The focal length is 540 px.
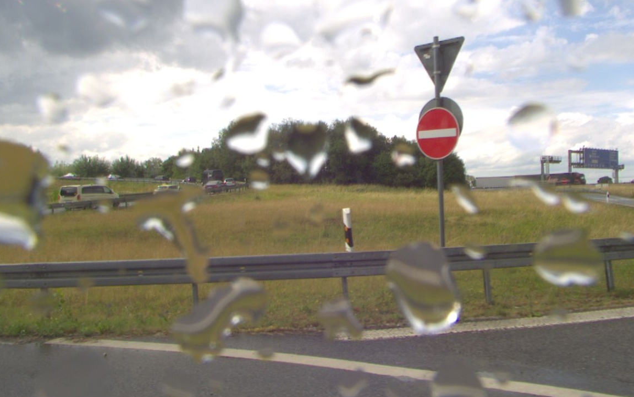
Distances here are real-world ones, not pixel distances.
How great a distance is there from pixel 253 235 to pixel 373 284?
57.9 feet

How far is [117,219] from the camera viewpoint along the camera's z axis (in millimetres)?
29449

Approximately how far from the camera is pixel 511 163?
782cm

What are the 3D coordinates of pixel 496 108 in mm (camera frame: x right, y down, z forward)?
(2627, -1267, 7932)

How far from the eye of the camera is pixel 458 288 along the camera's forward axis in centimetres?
912

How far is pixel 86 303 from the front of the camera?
9.11m

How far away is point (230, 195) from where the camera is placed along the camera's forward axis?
5940 cm

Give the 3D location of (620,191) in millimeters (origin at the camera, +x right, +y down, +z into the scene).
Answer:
(44752, -974, 79914)

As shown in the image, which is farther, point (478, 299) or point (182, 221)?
point (182, 221)

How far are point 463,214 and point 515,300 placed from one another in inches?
979

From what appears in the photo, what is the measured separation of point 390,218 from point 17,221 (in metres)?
20.9

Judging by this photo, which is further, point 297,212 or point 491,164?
point 297,212

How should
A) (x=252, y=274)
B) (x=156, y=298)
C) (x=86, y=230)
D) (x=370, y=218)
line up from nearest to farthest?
(x=252, y=274) < (x=156, y=298) < (x=86, y=230) < (x=370, y=218)

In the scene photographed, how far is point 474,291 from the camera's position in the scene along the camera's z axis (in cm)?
804

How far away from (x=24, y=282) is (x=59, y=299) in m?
2.61

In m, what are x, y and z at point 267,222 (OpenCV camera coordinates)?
(-2.86, 1.33, 31.24)

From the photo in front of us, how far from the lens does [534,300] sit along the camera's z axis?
25.7 feet

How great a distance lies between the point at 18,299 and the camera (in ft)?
31.6

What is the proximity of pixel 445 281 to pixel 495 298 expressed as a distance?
2445mm

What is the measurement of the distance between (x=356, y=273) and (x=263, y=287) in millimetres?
3734

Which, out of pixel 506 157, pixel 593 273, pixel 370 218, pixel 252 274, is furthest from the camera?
pixel 370 218

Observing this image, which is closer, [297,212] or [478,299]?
[478,299]

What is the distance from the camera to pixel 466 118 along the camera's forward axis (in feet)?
26.0
